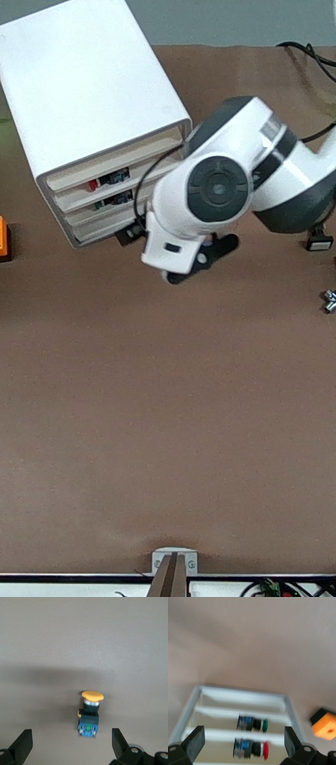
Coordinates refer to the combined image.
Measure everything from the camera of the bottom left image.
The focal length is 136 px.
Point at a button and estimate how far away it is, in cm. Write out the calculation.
Pixel: (90, 714)
Edge pixels: (84, 736), (93, 691)
Span in pixels = √((93 − 84)² + (736 − 691)²) = 46 px
Actual span ≈ 8.0 cm
Depth = focal length × actual span ÷ span in pixels = 136 × 8.0 ÷ 46 = 23.7 cm
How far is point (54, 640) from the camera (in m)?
0.24
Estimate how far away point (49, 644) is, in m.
0.25
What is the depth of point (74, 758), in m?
0.27
